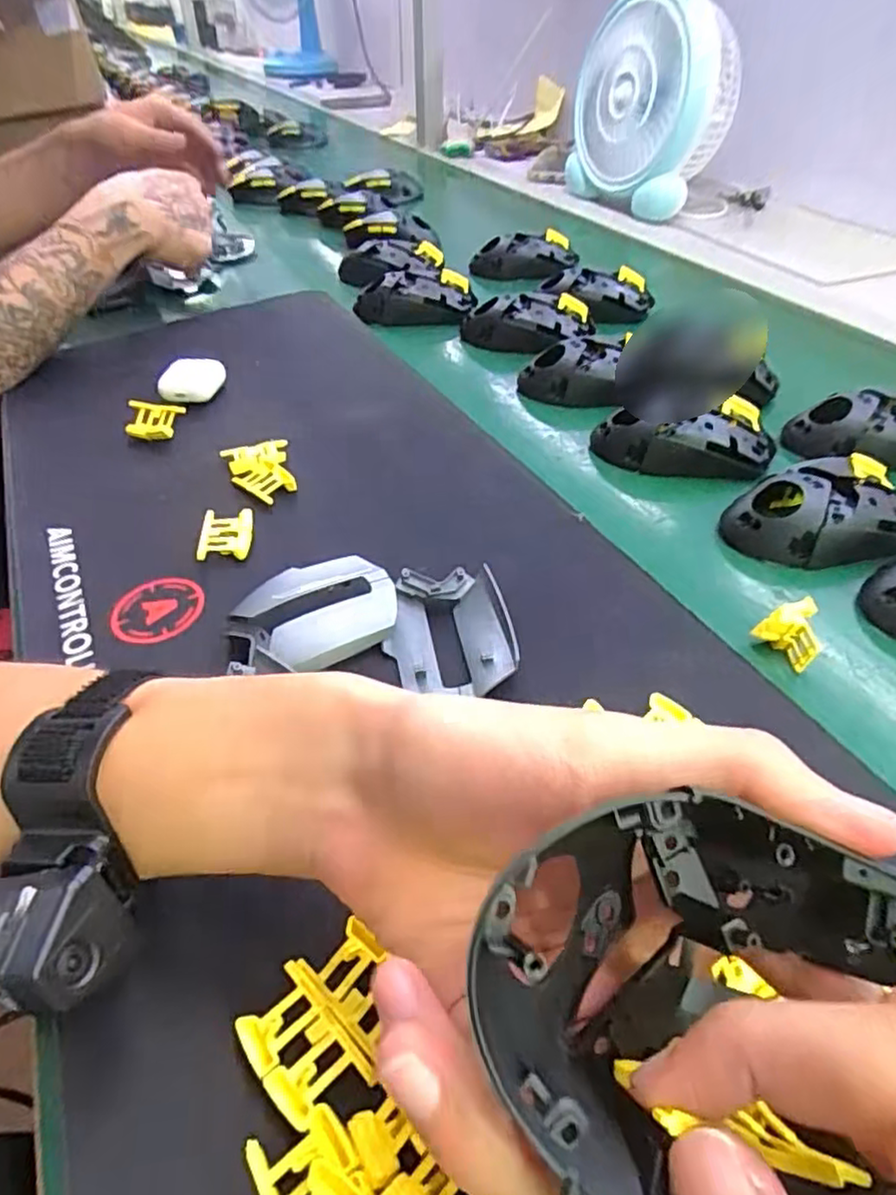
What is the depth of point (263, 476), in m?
0.433
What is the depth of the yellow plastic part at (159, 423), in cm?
48.9
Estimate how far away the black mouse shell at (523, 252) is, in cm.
75.0
